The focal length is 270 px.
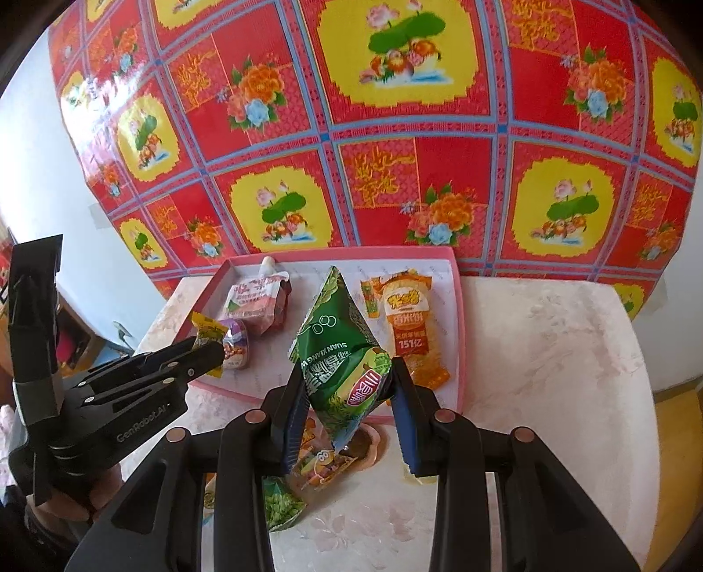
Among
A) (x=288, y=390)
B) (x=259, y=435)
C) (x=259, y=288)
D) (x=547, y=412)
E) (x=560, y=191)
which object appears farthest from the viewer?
(x=259, y=288)

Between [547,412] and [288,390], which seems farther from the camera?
[547,412]

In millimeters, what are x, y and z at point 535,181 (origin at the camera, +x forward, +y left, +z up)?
(178, -157, 97)

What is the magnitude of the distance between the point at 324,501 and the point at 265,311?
0.173m

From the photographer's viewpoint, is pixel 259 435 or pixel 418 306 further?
pixel 418 306

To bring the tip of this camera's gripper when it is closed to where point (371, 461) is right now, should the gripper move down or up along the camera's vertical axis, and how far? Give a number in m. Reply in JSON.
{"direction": "down", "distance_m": 0.078}

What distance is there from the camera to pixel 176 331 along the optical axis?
0.299m

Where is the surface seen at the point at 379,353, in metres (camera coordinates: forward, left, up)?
(0.101, -0.010, -0.022)

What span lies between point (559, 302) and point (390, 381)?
22.5cm

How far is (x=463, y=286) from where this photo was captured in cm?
26.0

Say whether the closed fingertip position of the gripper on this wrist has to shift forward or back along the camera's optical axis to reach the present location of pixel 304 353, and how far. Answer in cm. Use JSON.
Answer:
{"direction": "back", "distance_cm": 2.3}

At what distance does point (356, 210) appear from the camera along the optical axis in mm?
250

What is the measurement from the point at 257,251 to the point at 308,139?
0.161 m

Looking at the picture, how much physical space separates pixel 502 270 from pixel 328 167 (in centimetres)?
20.6

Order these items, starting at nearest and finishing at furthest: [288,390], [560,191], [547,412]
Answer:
[288,390] < [547,412] < [560,191]

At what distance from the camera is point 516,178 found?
183mm

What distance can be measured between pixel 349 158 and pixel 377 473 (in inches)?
9.75

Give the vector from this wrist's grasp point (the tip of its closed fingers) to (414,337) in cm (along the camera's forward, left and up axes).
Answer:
(6.7, -4.5, 0.5)

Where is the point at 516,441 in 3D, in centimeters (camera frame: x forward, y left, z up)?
(6.1, -4.9, -4.4)

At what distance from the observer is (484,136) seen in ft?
0.546

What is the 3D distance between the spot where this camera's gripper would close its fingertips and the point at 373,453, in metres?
0.081

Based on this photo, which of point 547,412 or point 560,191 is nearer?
point 547,412

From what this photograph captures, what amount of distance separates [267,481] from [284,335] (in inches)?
5.68

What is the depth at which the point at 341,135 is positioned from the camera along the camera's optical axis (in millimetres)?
196

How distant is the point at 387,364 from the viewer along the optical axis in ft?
0.322

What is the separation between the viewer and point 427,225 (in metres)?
0.244

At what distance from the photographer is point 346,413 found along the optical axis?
0.100m
